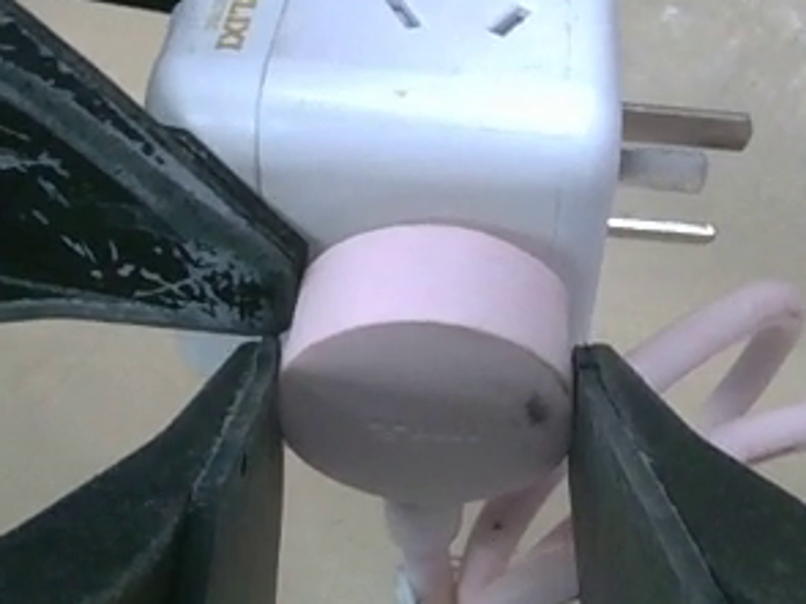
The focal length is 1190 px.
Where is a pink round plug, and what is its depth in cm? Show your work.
Position in the image: (430, 332)
Endpoints: (282, 366), (569, 366)
Size in the image = 569 - 282 = 287 px
True size ~ 3.2 cm
Depth = focal length * true size / size in the image = 1190 * 3.2 / 287 = 13.3 cm
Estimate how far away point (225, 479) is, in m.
0.097
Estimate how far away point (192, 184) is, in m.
0.135
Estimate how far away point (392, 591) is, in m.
0.282
